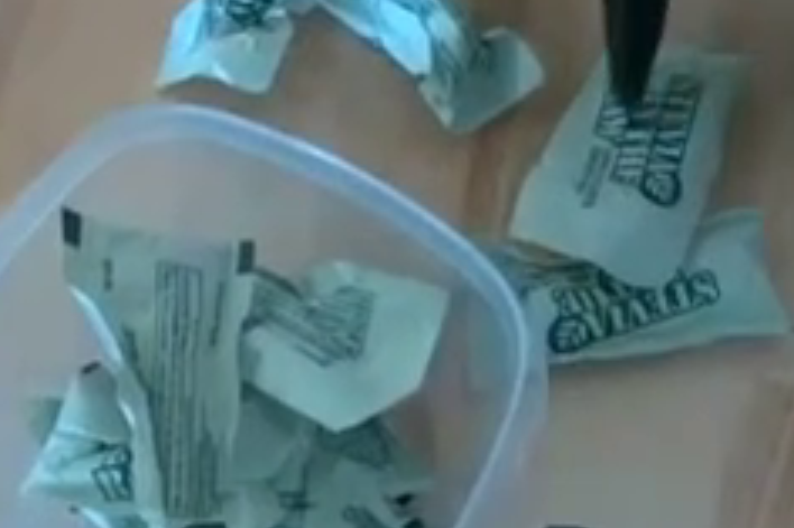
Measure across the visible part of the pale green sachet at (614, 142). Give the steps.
Physical size: about 3.3 cm
Edge pixels: (559, 121), (716, 183)
Size in the image = sqrt((716 - 559)^2 + (183 - 121)^2) = 169 px
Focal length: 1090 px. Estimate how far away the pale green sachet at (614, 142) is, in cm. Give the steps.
Depth = focal length * physical size / size in the image = 1090 * 3.3 / 169 = 21.3 cm
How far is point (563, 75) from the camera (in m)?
0.23
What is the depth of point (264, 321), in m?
0.16
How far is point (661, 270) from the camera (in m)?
0.21
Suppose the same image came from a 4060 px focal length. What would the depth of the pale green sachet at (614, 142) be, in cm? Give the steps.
Depth = focal length * physical size / size in the image = 4060 * 3.3 / 169 = 79.3 cm
